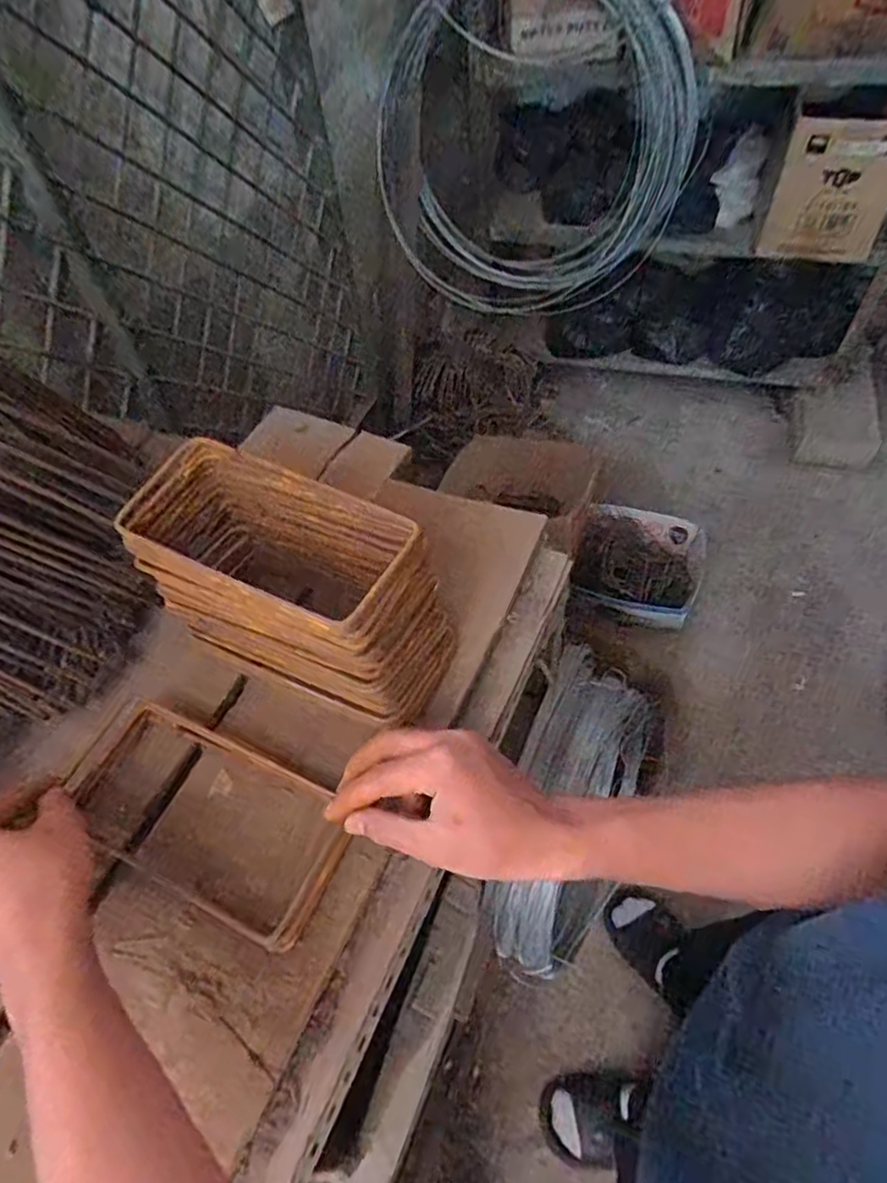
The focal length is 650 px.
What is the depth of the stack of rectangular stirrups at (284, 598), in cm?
48.5
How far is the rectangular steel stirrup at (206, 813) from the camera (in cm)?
45.6
